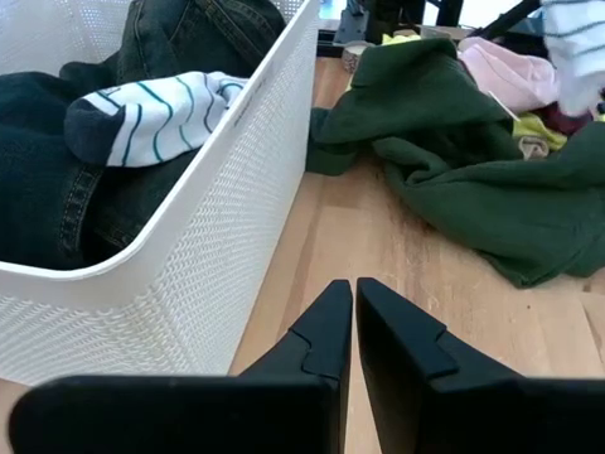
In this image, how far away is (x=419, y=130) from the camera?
18.14 inches

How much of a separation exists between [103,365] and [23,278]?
0.09 metres

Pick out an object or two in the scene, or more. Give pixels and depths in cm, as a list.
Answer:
- striped sock (154, 114): 24.0 cm

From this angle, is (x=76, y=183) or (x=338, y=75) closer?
(x=76, y=183)

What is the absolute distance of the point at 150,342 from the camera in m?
0.20

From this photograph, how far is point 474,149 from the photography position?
1.502ft

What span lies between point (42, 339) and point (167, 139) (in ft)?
0.43

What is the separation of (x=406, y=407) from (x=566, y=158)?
438mm

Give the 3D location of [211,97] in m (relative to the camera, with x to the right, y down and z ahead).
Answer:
(-0.059, -0.084, 0.266)

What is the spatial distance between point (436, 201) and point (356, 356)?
182 millimetres

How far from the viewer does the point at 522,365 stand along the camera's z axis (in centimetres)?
34.0

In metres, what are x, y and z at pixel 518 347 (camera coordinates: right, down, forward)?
(0.189, 0.105, 0.352)

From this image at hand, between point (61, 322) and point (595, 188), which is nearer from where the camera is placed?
point (61, 322)

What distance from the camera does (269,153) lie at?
31.1 centimetres

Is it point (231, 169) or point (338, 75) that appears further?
point (338, 75)

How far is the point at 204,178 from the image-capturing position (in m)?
0.20

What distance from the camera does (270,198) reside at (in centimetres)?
35.3

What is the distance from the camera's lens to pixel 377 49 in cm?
44.7
